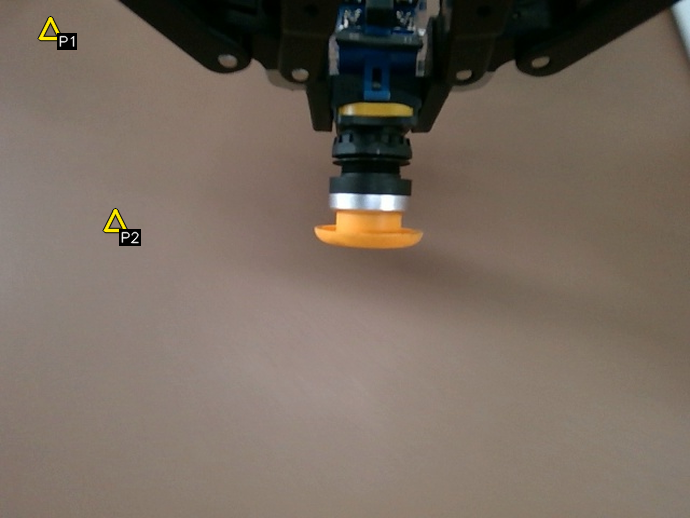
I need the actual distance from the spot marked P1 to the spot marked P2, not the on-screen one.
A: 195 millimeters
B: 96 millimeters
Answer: A: 195 millimeters
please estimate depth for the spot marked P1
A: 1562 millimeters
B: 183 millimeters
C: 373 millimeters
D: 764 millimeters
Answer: C: 373 millimeters
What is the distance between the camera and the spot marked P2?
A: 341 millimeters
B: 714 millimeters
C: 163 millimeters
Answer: A: 341 millimeters
